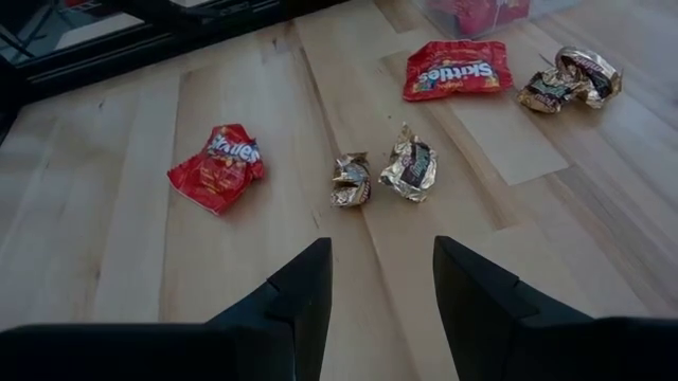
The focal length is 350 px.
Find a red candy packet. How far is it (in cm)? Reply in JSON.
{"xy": [213, 178], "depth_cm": 25.4}
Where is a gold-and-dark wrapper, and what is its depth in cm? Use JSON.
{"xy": [408, 175], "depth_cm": 21.4}
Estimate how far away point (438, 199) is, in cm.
22.0
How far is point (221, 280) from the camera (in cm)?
21.4
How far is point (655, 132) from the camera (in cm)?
21.8
